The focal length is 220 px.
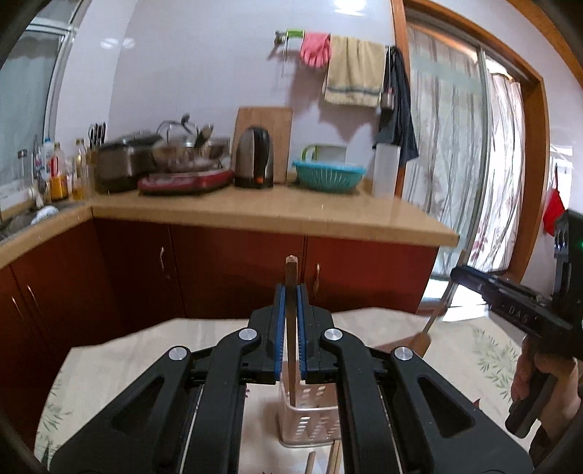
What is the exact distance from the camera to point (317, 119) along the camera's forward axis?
0.925 m

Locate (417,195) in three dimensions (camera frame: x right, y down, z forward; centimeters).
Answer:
(75.8, -23.6, 118.1)

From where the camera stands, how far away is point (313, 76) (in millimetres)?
850

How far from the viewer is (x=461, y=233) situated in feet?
3.940

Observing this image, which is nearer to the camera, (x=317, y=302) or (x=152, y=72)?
(x=317, y=302)

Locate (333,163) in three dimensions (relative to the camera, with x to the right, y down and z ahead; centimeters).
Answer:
(16.4, -27.8, 82.4)

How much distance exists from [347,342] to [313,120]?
3.371 feet

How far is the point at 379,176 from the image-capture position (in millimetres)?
787

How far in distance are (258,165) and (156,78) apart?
0.920 metres

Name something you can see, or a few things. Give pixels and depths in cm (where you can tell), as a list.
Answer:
- wooden chopstick (290, 327)
- pink perforated utensil holder (309, 419): 15.2 cm

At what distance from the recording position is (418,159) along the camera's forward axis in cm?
111.2

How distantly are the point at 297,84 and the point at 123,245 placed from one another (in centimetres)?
97.2

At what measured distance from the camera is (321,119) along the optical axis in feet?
3.032

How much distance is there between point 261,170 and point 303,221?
0.352 metres

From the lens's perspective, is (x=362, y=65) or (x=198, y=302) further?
(x=362, y=65)

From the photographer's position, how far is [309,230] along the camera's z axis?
0.498 meters

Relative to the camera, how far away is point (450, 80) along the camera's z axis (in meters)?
0.907

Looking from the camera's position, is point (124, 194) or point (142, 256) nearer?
point (142, 256)
